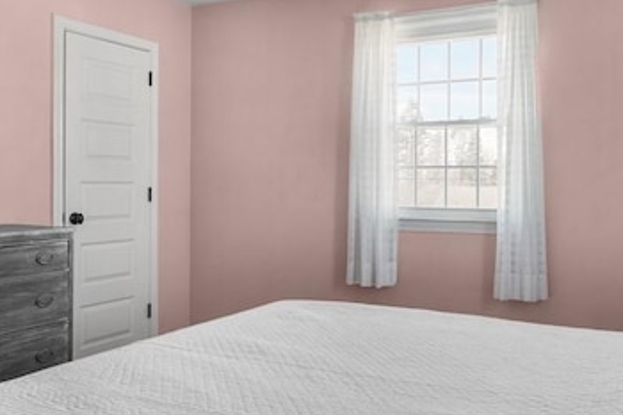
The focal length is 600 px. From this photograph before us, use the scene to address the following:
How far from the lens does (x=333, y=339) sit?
2.02m

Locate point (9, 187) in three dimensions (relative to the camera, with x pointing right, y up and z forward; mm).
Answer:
(-1787, 122, 3794)

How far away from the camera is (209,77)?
4.92 meters

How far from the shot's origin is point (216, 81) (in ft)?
16.0

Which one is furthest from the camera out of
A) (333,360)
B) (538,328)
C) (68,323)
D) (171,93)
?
(171,93)

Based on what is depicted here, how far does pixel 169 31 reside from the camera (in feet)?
15.8

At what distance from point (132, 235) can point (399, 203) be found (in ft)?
6.46

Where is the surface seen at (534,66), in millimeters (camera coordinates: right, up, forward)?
(1352, 850, 3506)

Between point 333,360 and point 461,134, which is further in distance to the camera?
point 461,134

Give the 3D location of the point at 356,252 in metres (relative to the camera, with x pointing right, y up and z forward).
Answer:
(0.32, -0.30, 4.13)

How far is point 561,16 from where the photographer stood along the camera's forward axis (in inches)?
136

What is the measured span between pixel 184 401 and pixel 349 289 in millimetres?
2886

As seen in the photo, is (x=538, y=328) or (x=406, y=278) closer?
(x=538, y=328)

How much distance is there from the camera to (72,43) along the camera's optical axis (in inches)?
161

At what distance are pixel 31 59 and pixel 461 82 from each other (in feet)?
8.94

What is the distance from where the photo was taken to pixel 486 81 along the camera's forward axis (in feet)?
12.6

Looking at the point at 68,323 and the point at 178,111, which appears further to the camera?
the point at 178,111

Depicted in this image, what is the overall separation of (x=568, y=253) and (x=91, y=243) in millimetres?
3111

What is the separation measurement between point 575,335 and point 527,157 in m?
1.70

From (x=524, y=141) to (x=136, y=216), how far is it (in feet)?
9.20

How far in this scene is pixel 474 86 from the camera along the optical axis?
12.8ft

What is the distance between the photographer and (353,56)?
4.23 metres

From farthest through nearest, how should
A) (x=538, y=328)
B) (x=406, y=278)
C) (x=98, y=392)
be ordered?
(x=406, y=278)
(x=538, y=328)
(x=98, y=392)
